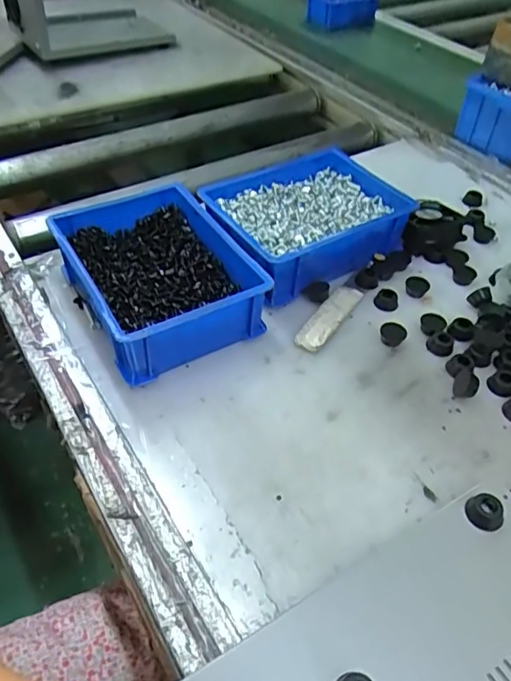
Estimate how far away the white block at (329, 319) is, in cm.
52.2
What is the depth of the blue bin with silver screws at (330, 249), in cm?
58.3
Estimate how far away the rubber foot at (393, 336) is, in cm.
50.7
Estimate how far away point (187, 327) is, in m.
0.481
